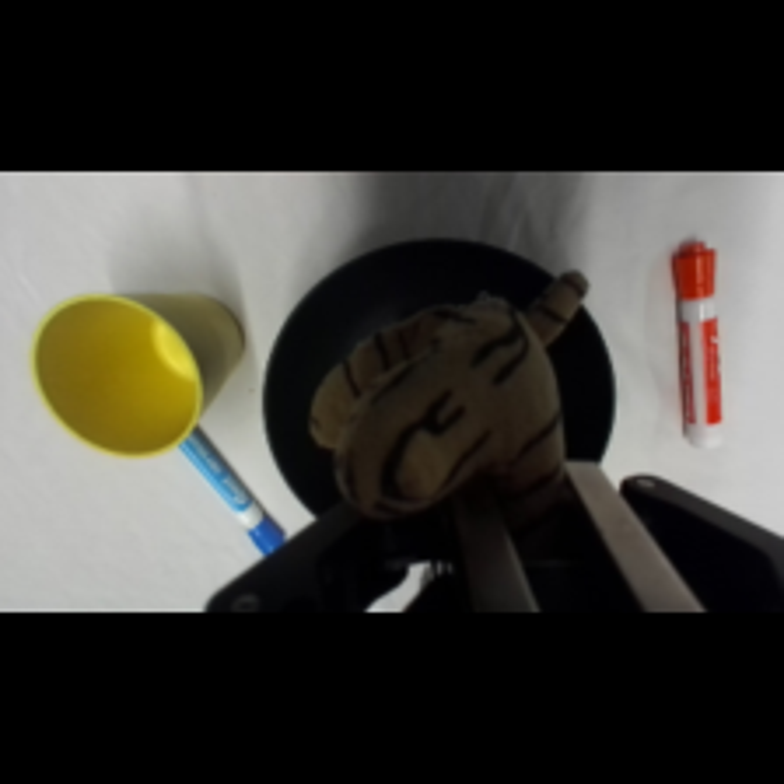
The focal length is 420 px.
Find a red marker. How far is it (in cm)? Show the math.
Pixel: (698, 341)
Opposite edges: (693, 239), (703, 445)
Span in pixels = √((703 − 693)² + (445 − 239)²) = 206 px
Actual span ≈ 12.4 cm
Distance from the camera = focal length × actual span ÷ span in pixels = 420 × 12.4 ÷ 206 = 25.3 cm
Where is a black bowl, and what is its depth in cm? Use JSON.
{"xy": [306, 369], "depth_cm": 23.3}
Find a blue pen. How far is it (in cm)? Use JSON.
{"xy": [229, 488], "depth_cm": 28.7}
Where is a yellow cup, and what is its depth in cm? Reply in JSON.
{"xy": [113, 372], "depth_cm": 23.6}
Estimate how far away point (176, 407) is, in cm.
24.7
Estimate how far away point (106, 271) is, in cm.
25.6
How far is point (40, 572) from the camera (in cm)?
33.7
